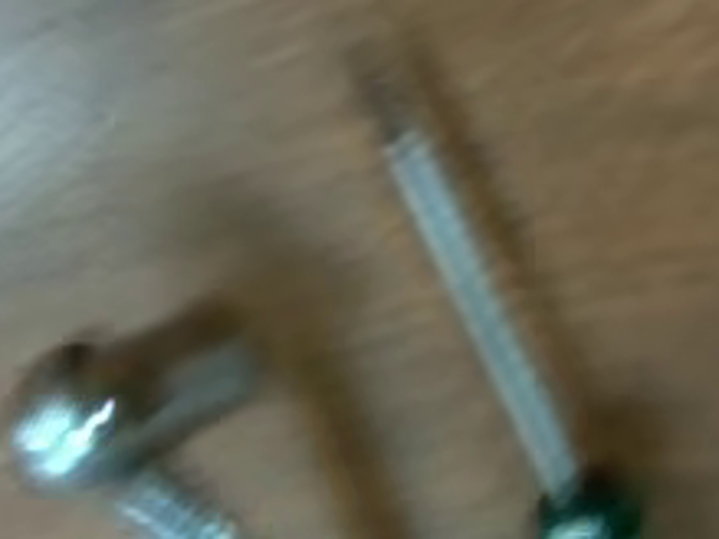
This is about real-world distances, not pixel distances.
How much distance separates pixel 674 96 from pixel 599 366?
3.8 centimetres

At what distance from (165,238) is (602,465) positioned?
67mm

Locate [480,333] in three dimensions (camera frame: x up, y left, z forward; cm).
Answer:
(-0.9, -1.7, 14.4)

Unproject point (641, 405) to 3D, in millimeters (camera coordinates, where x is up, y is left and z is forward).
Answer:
(-19, -38, 141)

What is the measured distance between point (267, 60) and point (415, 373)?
0.151ft

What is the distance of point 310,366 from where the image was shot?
0.495 ft

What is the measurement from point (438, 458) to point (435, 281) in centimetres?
2.6

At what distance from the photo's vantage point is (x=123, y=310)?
0.15 meters

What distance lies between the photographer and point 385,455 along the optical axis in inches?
6.00

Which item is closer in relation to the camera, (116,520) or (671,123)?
(671,123)

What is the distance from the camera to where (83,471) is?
0.12 meters

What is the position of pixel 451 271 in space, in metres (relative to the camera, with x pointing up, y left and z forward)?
(0.000, -0.013, 0.142)

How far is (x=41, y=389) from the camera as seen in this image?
0.12m

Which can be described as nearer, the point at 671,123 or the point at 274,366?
the point at 671,123

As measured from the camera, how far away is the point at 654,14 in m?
0.13

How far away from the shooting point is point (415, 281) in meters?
0.14

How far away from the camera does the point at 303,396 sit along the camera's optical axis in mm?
153

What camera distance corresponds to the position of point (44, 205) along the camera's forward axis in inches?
6.01

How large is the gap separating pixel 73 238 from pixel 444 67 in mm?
57

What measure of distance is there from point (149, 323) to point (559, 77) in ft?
0.22
